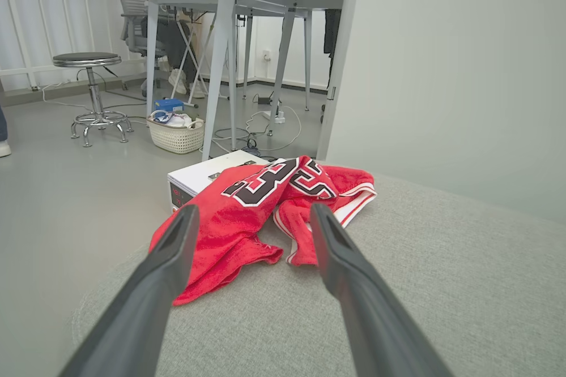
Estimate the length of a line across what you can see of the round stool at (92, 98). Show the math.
True span ≈ 41.2 cm
Edges: (85, 52), (98, 129)
Span in the image = √((98 - 85)² + (129 - 52)²) = 78 px
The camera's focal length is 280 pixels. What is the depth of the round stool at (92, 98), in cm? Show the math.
Distance = focal length × true span / span in the image = 280 × 41.2 / 78 = 147.9 cm
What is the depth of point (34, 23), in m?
2.143
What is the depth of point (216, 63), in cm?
106.7
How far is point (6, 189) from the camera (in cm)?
116.1
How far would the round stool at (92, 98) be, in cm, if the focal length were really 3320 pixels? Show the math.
Distance = focal length × true span / span in the image = 3320 × 41.2 / 78 = 1753.6 cm
